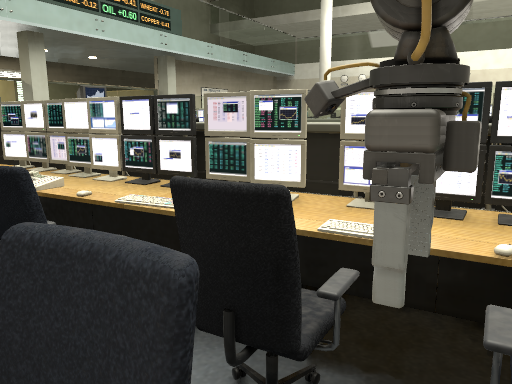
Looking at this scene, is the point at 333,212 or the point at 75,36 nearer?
the point at 333,212

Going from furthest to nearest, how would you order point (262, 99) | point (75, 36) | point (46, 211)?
point (75, 36) → point (46, 211) → point (262, 99)

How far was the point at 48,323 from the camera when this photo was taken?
0.709 m

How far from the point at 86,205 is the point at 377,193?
444.7cm

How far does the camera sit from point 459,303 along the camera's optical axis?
2.614 m

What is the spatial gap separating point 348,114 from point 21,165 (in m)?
3.621

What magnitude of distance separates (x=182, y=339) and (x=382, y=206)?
0.393m

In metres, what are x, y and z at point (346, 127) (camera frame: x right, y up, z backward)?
(0.527, 0.376, -2.415)

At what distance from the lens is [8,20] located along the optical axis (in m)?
7.354

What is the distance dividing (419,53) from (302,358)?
4.309ft

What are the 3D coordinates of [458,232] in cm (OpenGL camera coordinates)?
(92.6, -18.5, -189.4)

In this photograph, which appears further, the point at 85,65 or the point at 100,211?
the point at 85,65

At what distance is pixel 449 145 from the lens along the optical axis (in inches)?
11.55

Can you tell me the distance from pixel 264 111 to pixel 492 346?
6.079 feet

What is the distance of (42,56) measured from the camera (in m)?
8.444

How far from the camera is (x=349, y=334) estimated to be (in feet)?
8.008

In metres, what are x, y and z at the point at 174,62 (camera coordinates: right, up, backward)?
(-2.324, 3.693, -11.818)

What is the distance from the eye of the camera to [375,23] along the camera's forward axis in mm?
17485

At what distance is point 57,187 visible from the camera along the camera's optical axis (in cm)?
314.6

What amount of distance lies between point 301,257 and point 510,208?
4.609 feet

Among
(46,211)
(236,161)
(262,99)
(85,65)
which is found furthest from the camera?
(85,65)

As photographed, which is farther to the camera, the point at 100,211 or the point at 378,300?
the point at 100,211

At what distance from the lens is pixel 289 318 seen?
1.325 m
